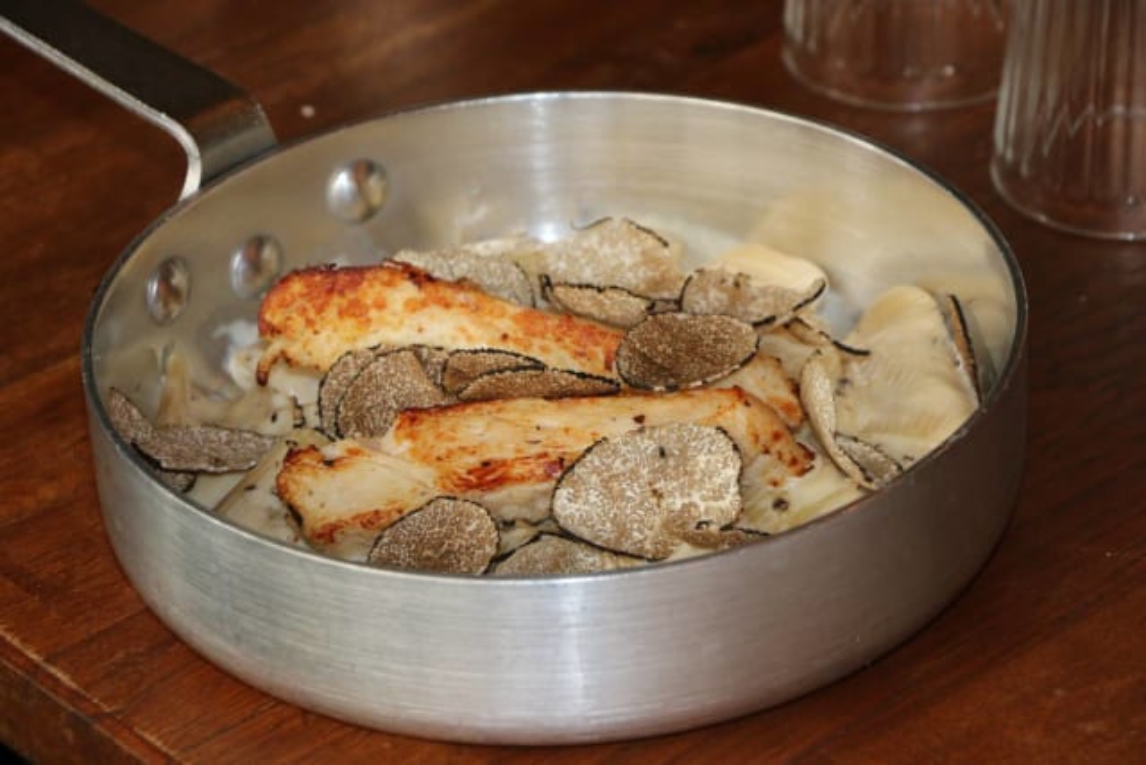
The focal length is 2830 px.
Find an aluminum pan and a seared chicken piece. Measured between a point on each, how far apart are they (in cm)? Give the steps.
Aluminum pan: pixel (598, 617), depth ~ 53.4 cm
Seared chicken piece: pixel (496, 457), depth ~ 60.9 cm
Gap in the image plane ~ 3.5 cm
Depth gap = 60.9 - 53.4 = 7.5 cm
Distance = sqrt(gap in the image plane**2 + depth gap**2) = sqrt(3.5**2 + 7.5**2) = 8.3 cm
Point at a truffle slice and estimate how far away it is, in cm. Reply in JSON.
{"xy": [650, 489], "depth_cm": 59.1}
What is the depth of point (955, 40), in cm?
83.2
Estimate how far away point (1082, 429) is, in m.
0.66
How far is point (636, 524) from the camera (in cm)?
58.7
